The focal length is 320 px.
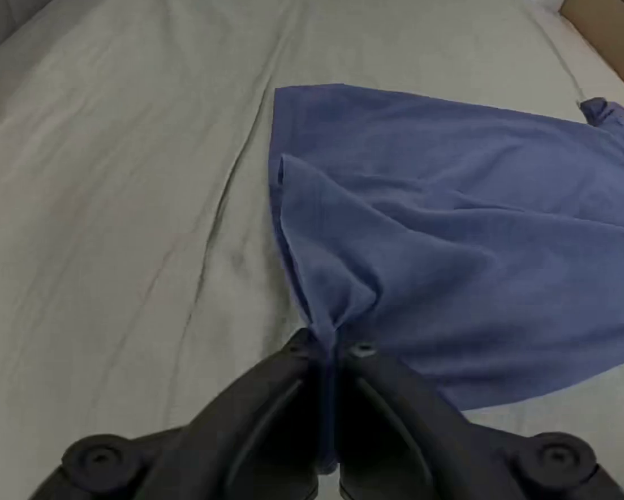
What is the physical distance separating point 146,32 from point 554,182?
0.52 meters

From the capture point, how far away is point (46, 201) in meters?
0.21

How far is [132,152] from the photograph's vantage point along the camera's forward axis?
0.24 metres

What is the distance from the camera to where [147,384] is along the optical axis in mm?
173

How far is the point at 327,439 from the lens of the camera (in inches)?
3.80

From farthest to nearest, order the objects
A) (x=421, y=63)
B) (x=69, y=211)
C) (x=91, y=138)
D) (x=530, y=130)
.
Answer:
(x=421, y=63) → (x=530, y=130) → (x=91, y=138) → (x=69, y=211)

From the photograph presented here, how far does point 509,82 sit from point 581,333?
0.34 metres

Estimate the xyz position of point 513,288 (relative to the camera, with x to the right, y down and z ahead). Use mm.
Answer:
(155, 35, 218)

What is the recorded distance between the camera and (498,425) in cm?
17.9

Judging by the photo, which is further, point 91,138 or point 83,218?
point 91,138

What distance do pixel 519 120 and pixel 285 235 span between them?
0.983 ft

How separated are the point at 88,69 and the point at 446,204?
42.0cm

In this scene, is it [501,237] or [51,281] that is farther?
[501,237]

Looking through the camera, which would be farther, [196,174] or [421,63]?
[421,63]

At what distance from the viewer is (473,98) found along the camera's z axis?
1.034ft

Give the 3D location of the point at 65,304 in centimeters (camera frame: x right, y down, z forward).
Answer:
(-17.2, 4.5, 18.4)

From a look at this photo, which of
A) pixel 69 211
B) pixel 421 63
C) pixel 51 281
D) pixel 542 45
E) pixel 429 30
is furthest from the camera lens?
pixel 542 45

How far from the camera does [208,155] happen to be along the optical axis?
24.4 cm

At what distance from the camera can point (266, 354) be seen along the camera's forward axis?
0.617 feet

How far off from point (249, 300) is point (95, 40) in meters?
0.42

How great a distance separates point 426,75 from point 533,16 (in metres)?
0.64

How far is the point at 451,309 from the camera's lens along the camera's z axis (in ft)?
0.68

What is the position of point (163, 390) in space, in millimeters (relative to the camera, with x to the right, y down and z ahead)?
(-89, 88, 173)
